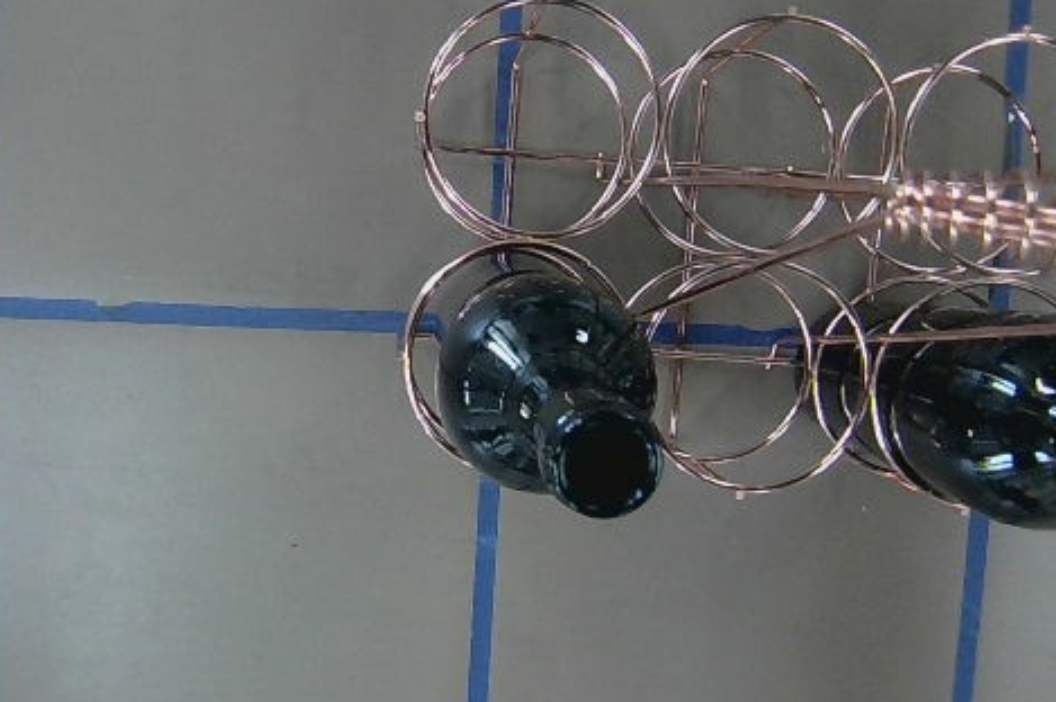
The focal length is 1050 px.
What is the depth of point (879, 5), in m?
0.48
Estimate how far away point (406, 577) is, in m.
0.51
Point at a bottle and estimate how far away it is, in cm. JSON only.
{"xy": [543, 363], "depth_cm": 32.0}
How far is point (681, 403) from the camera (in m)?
0.50
